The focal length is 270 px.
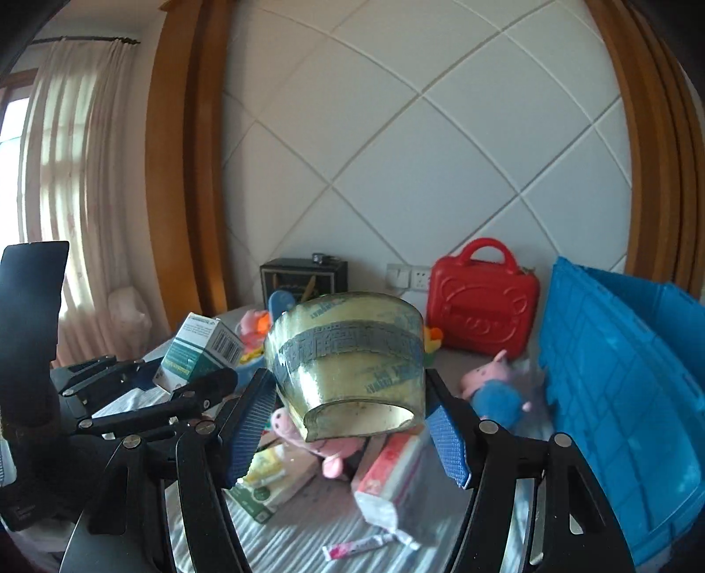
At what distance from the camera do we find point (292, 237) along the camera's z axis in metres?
0.92

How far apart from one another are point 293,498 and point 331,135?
0.92 metres

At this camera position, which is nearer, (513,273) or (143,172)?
(513,273)

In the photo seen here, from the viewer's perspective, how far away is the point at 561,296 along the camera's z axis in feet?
1.30

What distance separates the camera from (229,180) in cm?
90.8

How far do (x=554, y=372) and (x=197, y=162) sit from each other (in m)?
1.20

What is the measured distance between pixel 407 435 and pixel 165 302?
46.87 inches

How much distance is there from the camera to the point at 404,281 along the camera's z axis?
0.85 m

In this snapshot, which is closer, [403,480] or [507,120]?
[403,480]

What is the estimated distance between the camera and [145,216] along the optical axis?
112.0 centimetres

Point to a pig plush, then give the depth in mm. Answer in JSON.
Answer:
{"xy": [498, 392], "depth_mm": 409}

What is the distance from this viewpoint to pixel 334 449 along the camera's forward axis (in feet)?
1.04

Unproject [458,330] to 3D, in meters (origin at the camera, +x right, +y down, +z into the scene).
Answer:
(0.284, 0.075, 0.654)

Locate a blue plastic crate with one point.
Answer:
(617, 375)

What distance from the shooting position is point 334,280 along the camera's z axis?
0.81m

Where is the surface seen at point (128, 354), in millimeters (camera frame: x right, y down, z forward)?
(-1301, 315, 1201)

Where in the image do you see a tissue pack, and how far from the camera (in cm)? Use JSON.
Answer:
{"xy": [388, 476], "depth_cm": 27.5}

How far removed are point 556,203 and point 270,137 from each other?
0.96 m

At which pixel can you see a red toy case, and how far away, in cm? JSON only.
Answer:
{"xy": [480, 304], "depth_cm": 60.5}

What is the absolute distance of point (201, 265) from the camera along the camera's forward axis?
3.136 ft

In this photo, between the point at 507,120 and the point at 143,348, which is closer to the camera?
the point at 507,120
